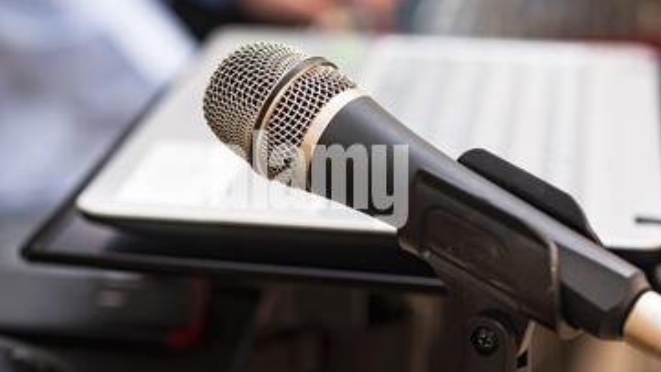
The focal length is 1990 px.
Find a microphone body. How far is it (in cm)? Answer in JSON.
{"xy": [476, 229], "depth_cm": 74.3}
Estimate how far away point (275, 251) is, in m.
0.961
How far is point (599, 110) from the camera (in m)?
1.106
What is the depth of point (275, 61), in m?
0.796
